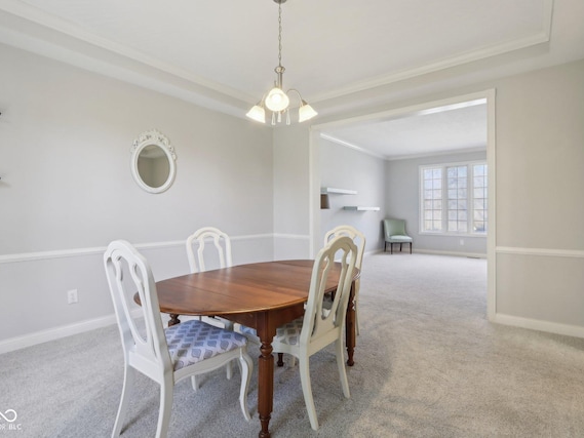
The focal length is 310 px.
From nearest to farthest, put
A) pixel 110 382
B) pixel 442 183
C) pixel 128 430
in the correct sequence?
pixel 128 430 → pixel 110 382 → pixel 442 183

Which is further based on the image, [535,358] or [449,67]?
[449,67]

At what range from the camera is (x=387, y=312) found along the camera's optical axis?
3282 millimetres

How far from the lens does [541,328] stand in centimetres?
270

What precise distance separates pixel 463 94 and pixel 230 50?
233 centimetres

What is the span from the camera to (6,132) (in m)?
2.47

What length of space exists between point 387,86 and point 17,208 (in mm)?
3586

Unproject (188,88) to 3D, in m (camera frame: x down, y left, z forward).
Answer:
(-1.39, 1.10, 3.30)

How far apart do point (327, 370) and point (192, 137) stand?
115 inches

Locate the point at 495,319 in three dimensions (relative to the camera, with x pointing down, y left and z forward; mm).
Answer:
(983, -1989, 2915)

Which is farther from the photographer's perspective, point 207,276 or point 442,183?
point 442,183

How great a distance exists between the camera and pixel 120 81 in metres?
3.05

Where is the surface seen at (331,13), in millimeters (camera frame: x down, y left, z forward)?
(-1522, -292, 2256)

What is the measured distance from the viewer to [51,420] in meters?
1.66

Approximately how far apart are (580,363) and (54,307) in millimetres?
4148

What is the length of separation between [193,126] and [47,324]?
2.41 meters

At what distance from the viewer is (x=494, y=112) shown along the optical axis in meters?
2.88

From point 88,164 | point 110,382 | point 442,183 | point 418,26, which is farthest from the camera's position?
point 442,183

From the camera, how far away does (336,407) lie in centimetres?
170

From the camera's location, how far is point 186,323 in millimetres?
1804

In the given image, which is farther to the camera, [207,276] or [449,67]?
[449,67]

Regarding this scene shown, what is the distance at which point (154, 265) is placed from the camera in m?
3.36

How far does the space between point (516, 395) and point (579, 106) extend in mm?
2395
